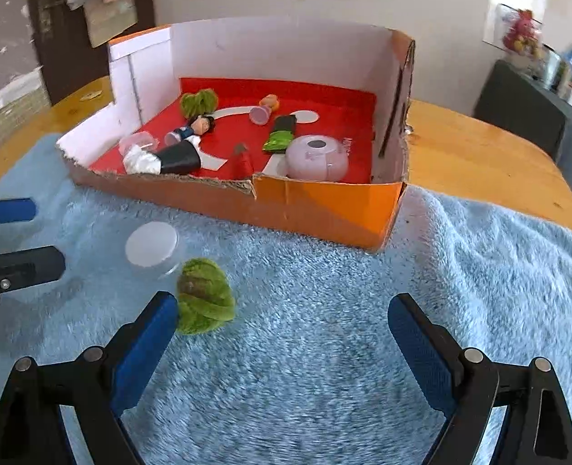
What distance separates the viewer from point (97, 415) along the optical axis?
44 millimetres

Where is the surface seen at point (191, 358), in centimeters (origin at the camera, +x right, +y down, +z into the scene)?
(-4.3, 5.7, 11.5)

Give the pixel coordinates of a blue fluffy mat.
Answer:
[329,383]

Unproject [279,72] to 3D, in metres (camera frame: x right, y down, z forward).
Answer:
(-0.006, -0.173, 0.271)

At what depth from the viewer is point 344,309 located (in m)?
0.13

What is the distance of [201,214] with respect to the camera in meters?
0.18

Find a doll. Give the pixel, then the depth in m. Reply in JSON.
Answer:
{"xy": [201, 126], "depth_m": 0.241}

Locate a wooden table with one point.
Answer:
(488, 147)

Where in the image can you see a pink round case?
[318,158]

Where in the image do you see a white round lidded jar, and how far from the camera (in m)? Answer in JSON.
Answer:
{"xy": [152, 247], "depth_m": 0.156}

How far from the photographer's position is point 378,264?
152mm

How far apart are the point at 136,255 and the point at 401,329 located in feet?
0.48

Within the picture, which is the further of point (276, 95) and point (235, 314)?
point (276, 95)

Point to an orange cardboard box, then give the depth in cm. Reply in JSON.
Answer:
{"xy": [320, 206], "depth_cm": 14.3}

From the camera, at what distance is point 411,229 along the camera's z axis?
0.17 metres

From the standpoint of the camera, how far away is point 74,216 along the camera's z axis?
17.1 cm

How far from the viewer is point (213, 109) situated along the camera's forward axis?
0.28m

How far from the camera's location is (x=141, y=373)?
0.229ft

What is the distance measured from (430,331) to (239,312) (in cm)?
8.8

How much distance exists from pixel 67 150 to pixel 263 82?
223 millimetres

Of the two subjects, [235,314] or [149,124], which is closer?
[235,314]

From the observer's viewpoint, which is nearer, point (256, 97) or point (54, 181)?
point (54, 181)

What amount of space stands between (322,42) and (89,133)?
0.850 ft
